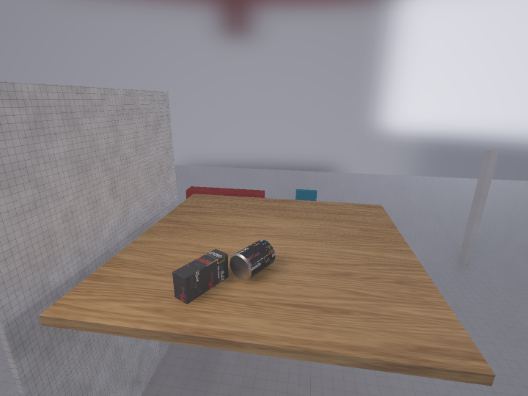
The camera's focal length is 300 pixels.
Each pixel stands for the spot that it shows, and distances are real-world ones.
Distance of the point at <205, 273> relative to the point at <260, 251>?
155 millimeters

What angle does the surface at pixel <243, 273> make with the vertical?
0°

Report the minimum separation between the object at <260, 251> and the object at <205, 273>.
8 millimeters

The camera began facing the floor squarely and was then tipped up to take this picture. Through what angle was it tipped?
72°

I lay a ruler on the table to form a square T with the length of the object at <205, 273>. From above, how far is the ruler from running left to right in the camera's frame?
36°

